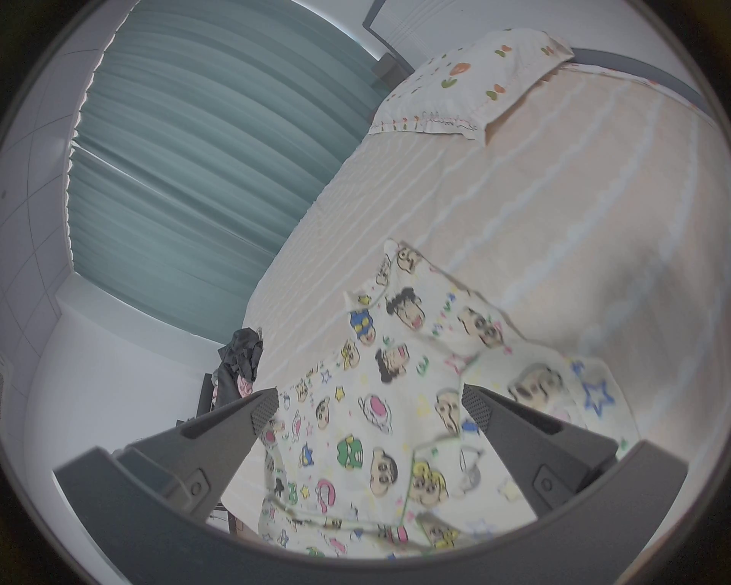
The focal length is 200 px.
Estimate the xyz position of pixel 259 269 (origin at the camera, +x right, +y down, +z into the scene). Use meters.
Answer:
(-0.990, -0.227, 1.706)

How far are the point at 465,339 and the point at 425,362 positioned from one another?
46mm

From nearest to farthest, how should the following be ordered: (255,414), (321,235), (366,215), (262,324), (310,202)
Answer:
(255,414), (366,215), (321,235), (262,324), (310,202)

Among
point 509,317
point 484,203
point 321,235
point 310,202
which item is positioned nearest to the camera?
point 509,317

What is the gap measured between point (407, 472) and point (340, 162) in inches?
63.55

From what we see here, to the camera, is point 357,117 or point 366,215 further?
point 357,117

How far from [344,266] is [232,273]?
67.96 inches

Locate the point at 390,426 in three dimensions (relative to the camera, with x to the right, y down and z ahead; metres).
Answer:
(0.029, 0.152, 0.197)

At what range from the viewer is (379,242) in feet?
1.22

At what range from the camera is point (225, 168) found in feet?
3.52

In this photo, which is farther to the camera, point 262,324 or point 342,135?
point 342,135

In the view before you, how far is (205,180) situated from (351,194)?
4.330 feet

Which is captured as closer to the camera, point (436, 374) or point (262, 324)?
point (436, 374)

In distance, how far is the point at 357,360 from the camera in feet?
0.92

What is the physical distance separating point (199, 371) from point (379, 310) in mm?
2794

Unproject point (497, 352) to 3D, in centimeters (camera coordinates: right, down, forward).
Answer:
(11.0, 4.9, 14.2)

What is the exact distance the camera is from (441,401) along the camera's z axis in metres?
0.16

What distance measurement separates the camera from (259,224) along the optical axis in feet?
4.71

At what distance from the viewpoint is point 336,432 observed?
251 millimetres

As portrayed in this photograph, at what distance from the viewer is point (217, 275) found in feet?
5.33

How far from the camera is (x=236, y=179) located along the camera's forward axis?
1152 millimetres

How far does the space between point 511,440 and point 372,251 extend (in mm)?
351

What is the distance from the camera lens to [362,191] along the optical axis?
56.2 centimetres
